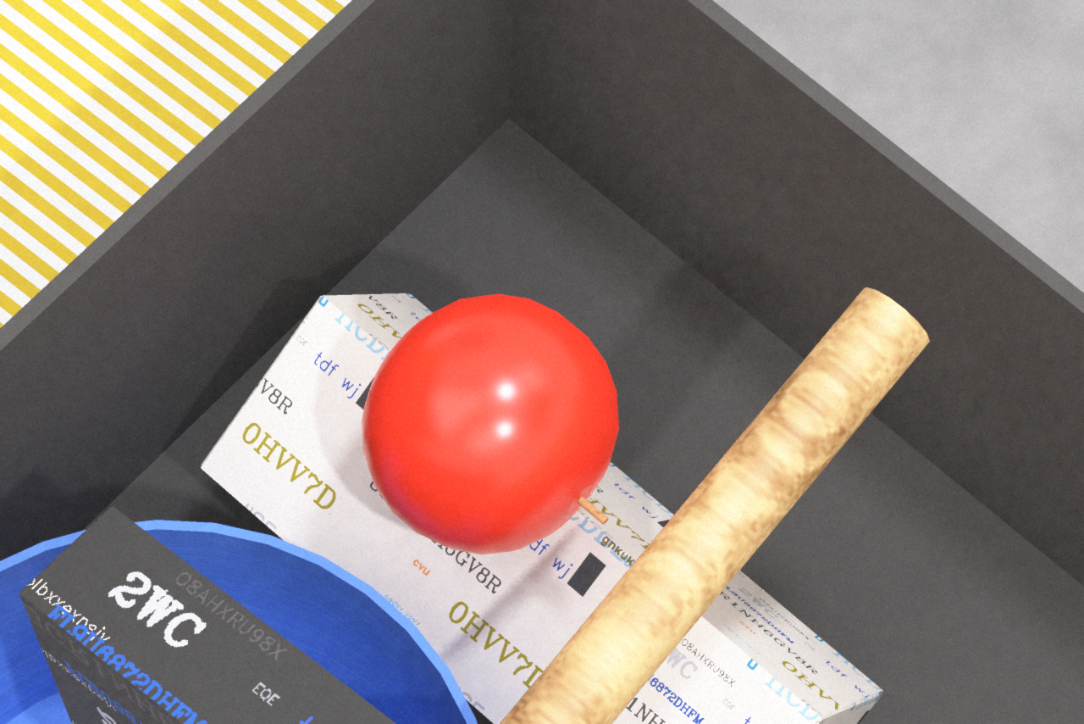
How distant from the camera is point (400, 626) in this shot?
3.636 feet

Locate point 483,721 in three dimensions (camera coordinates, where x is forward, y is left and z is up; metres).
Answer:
(1.216, 0.019, -0.118)

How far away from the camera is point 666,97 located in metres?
1.200

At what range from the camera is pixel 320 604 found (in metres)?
1.143

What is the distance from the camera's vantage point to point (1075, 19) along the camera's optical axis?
239.2cm

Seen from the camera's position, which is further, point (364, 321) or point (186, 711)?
point (364, 321)

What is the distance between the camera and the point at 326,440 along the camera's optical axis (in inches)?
46.07

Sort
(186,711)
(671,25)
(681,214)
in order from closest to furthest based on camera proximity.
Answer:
1. (186,711)
2. (671,25)
3. (681,214)

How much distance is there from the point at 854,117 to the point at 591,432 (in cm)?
12.9

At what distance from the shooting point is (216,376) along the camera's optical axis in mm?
1245

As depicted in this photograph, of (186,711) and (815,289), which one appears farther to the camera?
(815,289)

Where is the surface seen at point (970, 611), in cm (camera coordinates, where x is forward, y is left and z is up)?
(123.6, -14.3, -8.3)

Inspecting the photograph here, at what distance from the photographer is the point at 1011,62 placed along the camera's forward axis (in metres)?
2.378

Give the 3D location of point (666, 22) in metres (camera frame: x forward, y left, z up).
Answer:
(1.159, -0.039, 0.106)

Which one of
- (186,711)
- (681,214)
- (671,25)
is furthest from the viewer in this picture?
(681,214)

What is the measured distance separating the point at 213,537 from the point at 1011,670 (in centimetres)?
28.0

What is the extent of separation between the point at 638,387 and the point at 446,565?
0.451 ft

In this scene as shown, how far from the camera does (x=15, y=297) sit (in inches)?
50.31

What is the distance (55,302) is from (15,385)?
3.4cm

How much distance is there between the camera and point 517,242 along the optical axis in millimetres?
1288

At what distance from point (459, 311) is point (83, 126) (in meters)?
0.261

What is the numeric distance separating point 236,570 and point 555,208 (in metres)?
0.216

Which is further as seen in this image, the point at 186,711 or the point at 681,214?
the point at 681,214
